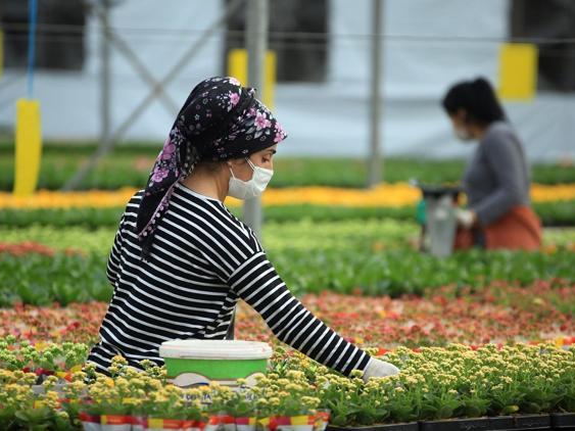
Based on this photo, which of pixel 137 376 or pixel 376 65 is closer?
pixel 137 376

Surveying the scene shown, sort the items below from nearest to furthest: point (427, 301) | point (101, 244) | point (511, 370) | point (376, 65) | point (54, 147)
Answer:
point (511, 370) < point (427, 301) < point (101, 244) < point (376, 65) < point (54, 147)

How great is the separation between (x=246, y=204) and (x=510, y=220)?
4.93 metres

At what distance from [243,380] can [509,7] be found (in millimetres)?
37733

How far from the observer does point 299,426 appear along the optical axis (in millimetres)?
8351

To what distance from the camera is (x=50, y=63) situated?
4630 cm

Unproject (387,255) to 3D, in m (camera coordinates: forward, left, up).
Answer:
(20.73, -0.75, -0.30)

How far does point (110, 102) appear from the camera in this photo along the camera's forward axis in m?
44.1

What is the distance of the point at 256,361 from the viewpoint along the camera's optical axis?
348 inches

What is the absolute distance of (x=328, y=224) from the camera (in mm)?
26920

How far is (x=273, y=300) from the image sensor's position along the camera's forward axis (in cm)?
928

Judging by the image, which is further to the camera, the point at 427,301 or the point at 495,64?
the point at 495,64

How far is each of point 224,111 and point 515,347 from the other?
2.43 meters

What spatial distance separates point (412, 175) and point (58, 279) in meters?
19.0

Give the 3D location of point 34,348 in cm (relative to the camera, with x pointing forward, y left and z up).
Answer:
(1099, 101, -53)

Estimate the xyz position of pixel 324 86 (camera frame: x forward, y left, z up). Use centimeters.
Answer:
(4750, -63, 223)

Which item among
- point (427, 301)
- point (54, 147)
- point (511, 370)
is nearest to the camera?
point (511, 370)

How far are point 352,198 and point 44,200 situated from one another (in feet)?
14.6

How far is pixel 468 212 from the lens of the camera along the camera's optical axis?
21.2m

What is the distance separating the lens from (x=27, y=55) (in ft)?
150

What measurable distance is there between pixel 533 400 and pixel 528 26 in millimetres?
37061

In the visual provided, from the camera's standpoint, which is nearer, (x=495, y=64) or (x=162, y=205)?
(x=162, y=205)

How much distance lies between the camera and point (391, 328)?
14.2 metres
